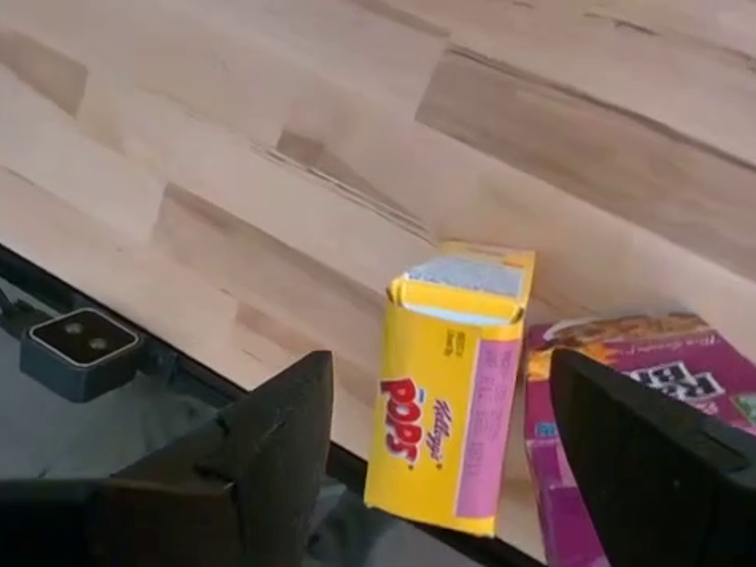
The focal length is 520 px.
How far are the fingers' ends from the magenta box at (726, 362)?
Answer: Straight-line range from the fingertips to the magenta box at (726, 362): 11.3 cm.
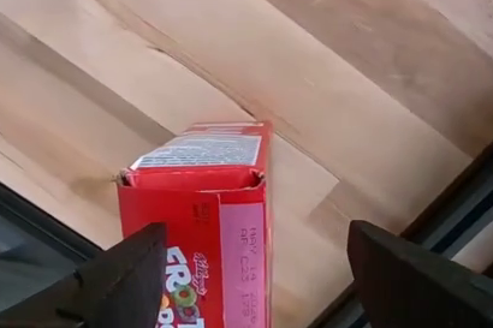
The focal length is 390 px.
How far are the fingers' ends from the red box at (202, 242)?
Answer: Straight-line range from the fingertips to the red box at (202, 242): 1.7 cm.
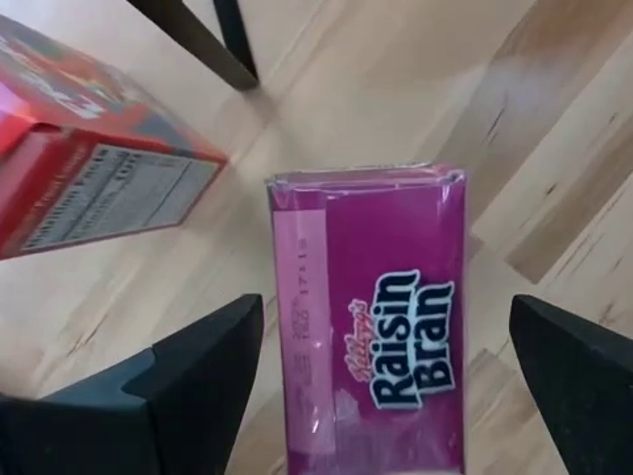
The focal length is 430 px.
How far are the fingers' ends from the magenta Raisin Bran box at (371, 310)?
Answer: Straight-line range from the fingertips to the magenta Raisin Bran box at (371, 310): 2.4 cm.
